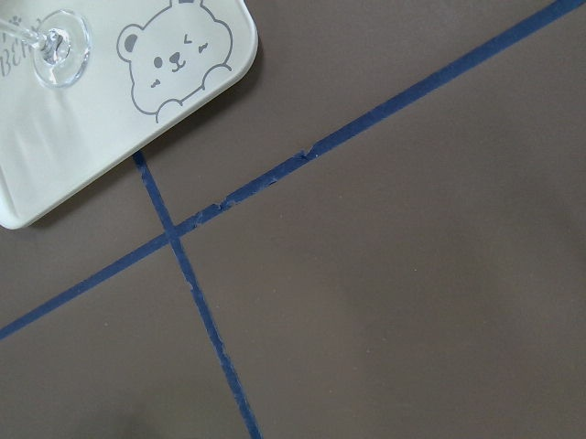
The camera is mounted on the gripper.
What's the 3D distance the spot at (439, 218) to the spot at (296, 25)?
0.174 metres

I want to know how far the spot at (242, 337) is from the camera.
0.328 metres

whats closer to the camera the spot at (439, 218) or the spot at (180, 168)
the spot at (439, 218)

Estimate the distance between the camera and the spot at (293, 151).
0.313 metres

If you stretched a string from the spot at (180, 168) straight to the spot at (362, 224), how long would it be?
0.156 metres

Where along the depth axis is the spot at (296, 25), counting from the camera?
0.312 metres

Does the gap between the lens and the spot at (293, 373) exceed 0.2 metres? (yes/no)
yes

